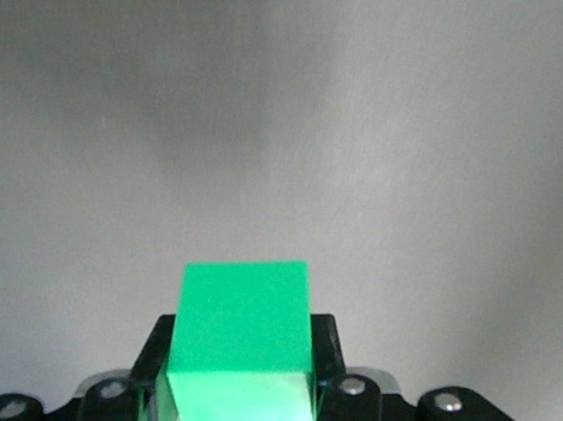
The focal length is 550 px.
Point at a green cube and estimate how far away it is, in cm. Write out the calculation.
Position in the image: (243, 345)
Opposite edges: (169, 353), (310, 350)
Apparent span = sqrt((310 - 169)^2 + (353 - 350)^2) = 141 px
True span ≈ 3.4 cm
Depth = focal length * true span / apparent span = 550 * 3.4 / 141 = 13.3 cm
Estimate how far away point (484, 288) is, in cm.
33.6
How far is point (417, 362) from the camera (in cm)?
40.2
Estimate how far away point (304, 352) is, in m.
0.132
